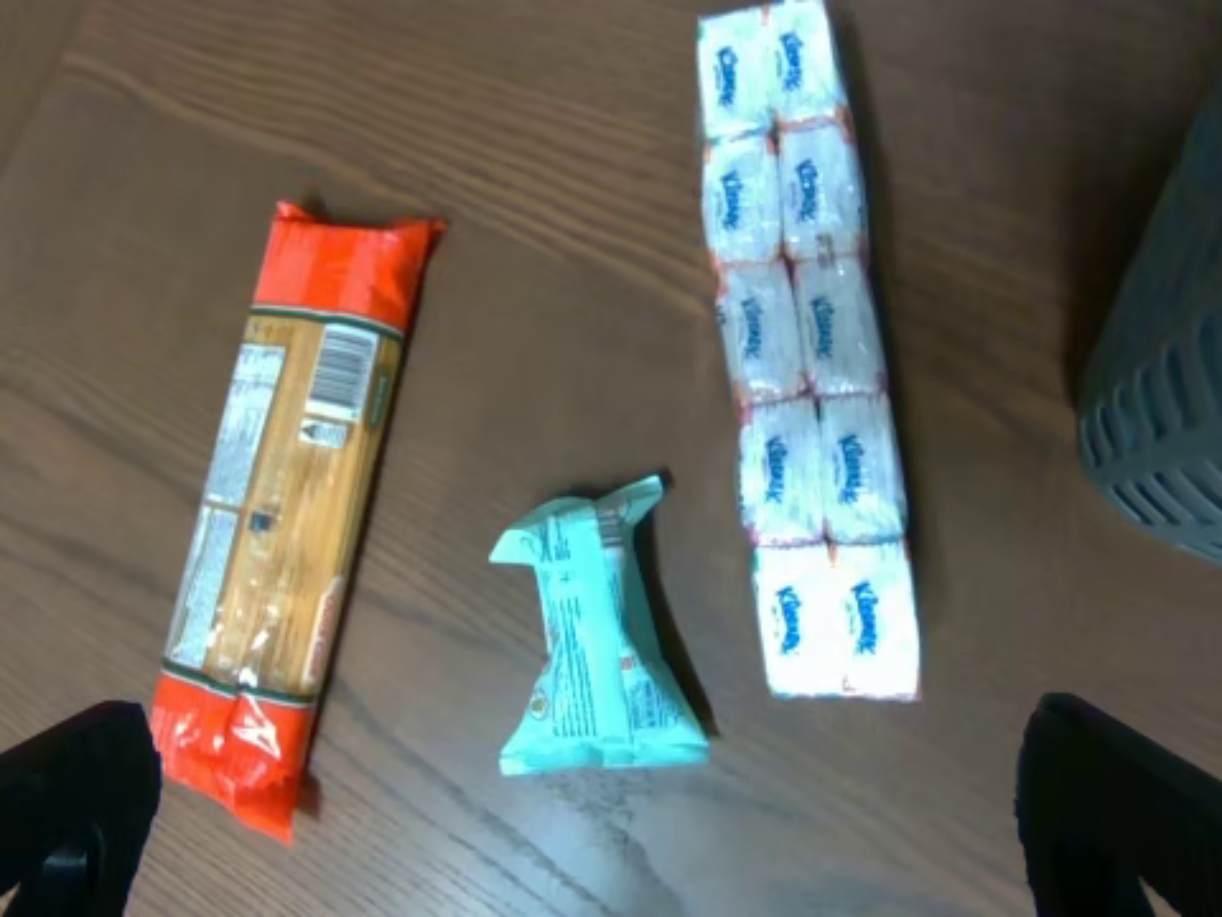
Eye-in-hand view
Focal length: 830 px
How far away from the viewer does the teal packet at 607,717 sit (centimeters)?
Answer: approx. 33.5 centimeters
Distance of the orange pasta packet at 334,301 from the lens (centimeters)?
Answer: approx. 40.0 centimeters
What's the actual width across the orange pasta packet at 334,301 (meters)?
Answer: approx. 0.077 meters
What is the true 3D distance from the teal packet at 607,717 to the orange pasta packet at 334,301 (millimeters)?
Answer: approx. 230 millimeters
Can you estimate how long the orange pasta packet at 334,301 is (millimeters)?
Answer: approx. 275 millimeters
